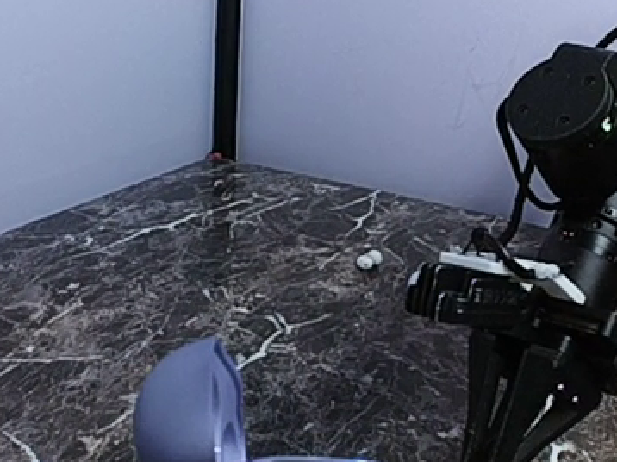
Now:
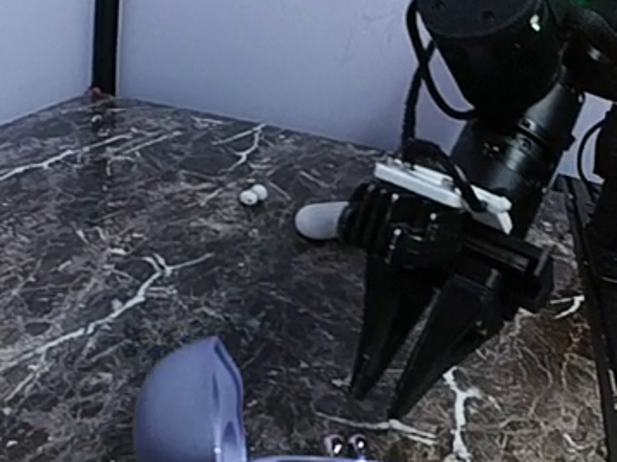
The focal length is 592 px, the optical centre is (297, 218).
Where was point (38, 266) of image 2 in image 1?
[166, 321]
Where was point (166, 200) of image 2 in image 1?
[286, 263]
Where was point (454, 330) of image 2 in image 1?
[541, 389]
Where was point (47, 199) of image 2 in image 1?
[174, 259]
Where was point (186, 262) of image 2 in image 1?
[306, 322]
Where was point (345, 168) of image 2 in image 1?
[456, 233]
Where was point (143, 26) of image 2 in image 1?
[262, 95]
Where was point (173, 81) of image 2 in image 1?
[291, 148]
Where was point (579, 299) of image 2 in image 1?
out of view
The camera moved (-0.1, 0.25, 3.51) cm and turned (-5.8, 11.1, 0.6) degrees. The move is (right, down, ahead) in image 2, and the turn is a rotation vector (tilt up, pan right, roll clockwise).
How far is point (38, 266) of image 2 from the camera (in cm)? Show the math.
In image 1: (166, 321)
Lens distortion: too large to triangulate
Depth by eye ≈ 42.4 cm
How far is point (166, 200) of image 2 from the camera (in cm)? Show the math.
In image 1: (286, 263)
Lens distortion: small
With the camera's turn undone = (286, 263) rotated by (5.8, -11.1, -0.6) degrees = (170, 204)
Disparity in x = 170 - 166 = 4 px, too small to triangulate
Depth by eye ≈ 55.5 cm
